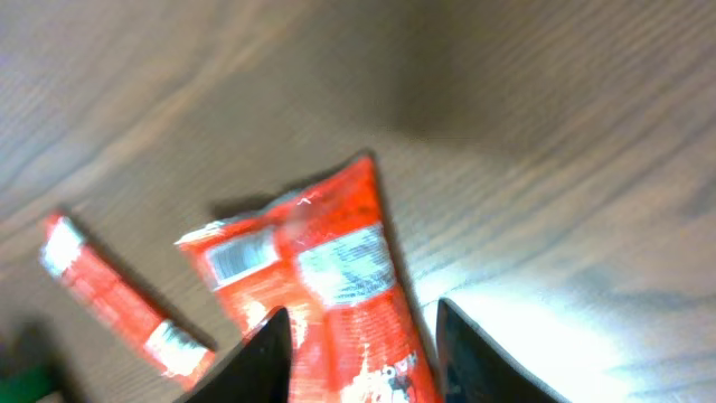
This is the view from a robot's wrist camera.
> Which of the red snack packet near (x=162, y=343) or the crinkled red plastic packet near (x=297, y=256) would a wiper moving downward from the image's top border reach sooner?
the crinkled red plastic packet
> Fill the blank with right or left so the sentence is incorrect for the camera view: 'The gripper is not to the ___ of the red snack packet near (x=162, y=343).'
right
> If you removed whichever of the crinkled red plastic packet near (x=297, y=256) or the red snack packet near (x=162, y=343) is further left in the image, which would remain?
the crinkled red plastic packet
